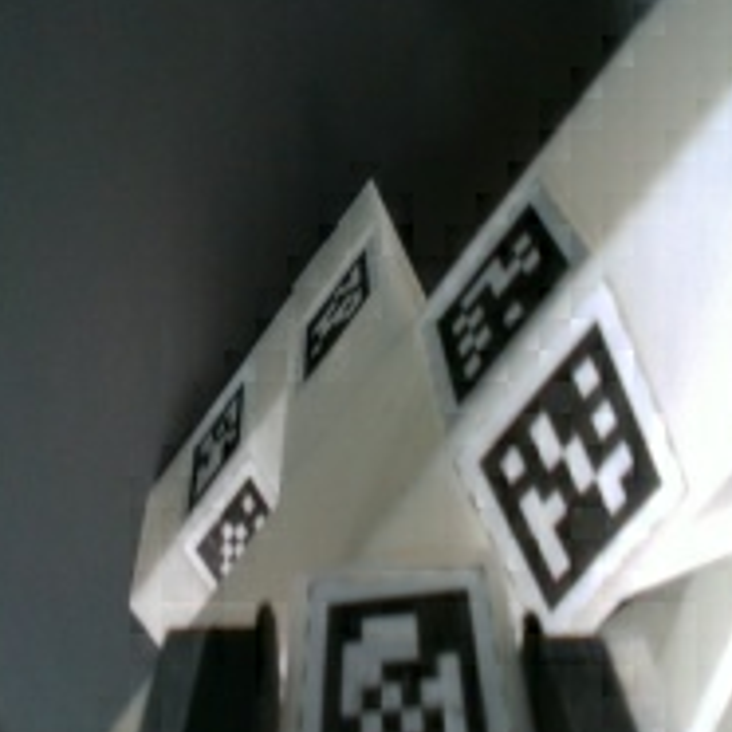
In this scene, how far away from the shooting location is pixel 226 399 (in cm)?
19.1

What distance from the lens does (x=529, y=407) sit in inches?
4.02

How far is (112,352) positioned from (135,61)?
0.051 m

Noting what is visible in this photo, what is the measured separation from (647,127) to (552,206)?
0.66 inches

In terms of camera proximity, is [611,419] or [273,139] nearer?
[611,419]

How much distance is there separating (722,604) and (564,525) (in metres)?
0.046

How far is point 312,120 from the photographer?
17.8cm

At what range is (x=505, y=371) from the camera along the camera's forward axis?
0.335 feet

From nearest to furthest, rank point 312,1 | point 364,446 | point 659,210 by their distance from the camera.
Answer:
point 659,210 < point 364,446 < point 312,1

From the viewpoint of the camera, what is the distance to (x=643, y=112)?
10.7 centimetres

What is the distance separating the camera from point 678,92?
102 mm

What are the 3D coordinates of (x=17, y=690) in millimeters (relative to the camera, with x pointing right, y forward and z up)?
(-122, 217, -64)

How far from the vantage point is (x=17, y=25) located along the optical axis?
0.549ft

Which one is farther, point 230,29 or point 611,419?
point 230,29

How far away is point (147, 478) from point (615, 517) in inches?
5.81

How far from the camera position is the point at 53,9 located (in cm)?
16.7

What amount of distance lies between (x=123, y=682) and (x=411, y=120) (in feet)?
0.484

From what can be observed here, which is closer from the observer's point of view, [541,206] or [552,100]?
[541,206]

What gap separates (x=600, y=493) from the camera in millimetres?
106

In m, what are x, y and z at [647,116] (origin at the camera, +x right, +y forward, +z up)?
(0.047, 0.106, 0.024)

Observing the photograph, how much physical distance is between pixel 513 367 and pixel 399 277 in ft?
0.172

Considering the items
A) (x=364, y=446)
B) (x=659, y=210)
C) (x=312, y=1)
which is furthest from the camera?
(x=312, y=1)

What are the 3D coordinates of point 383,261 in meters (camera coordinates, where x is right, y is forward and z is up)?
(0.004, 0.153, 0.015)
